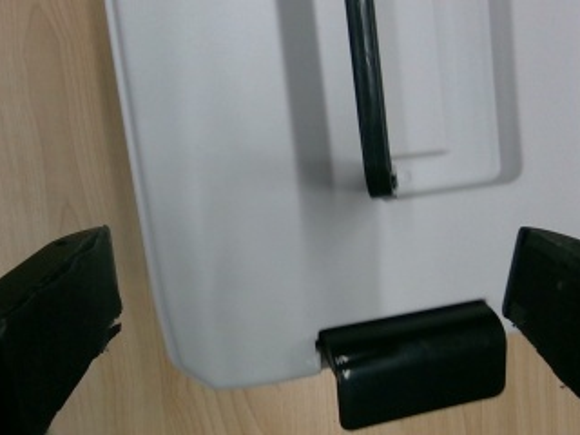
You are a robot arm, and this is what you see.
### How far off is the point at (484, 24) from whoever took this picture? In cm, please. A rough figure will do. Just the number.
15

### How far off is the point at (29, 240) from whoever took this picture? In cm, please. A rough figure will do. Just the number.
25

### How far off is the point at (53, 365) from whoever took this picture? In cm, please. A rough figure will do. Just the number.
7

### How far off is the point at (473, 29) from whoever took this picture? In cm, please. A rough figure will do. Just the number.
15

### How far off is the point at (531, 325) from whoever took this picture? In cm, please. A rough figure will do. Just the number.
8

### How far off is the point at (178, 118) from whoever took this picture? In cm, please. A rough figure will do. Just the number.
13

### Estimate the real-world distance between the point at (160, 303) and the point at (53, 365). In cm, please. A rough figure will do. Just the number.
7

